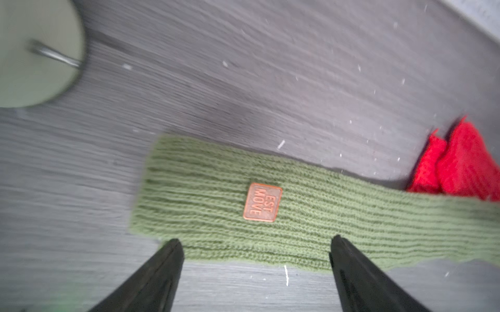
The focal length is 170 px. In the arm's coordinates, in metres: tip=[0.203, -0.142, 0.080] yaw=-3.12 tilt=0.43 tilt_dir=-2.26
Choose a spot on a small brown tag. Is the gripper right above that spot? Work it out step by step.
Small brown tag: pixel (264, 195)
Going straight down, the gripper lands at: (231, 199)
Gap right in the picture ~ 0.029 m
Gap up in the picture ~ 0.003 m
Picture right, in the arm's axes = (cos(yaw), sin(yaw)) = (cos(-3.12), sin(-3.12)) = (-1.000, -0.022)
Picture up, in the arm's axes = (-sin(yaw), cos(yaw)) = (0.022, -1.000)
Move = gap right * picture right + gap up * picture up = 0.029 * (-1.000, -0.022) + 0.003 * (0.022, -1.000) = (-0.029, -0.004) m
Goal = tip + move = (0.203, -0.142) + (-0.029, -0.004) = (0.174, -0.146) m
Length of the move = sqrt((-0.029)**2 + (-0.004)**2) = 0.029 m
Lined up (within 0.02 m)? 0.029 >= 0.02, so no
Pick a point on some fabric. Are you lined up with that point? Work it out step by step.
Fabric: pixel (405, 228)
Going straight down, the gripper lands at: (231, 199)
Gap right in the picture ~ 0.222 m
Gap up in the picture ~ -0.061 m
Picture right, in the arm's axes = (cos(yaw), sin(yaw)) = (cos(-3.12), sin(-3.12)) = (-1.000, -0.022)
Picture up, in the arm's axes = (-sin(yaw), cos(yaw)) = (0.022, -1.000)
Move = gap right * picture right + gap up * picture up = 0.222 * (-1.000, -0.022) + (-0.061) * (0.022, -1.000) = (-0.223, 0.056) m
Goal = tip + move = (0.203, -0.142) + (-0.223, 0.056) = (-0.020, -0.086) m
Length of the move = sqrt((-0.223)**2 + 0.056**2) = 0.230 m
Lined up (within 0.02 m)? 0.230 >= 0.02, so no
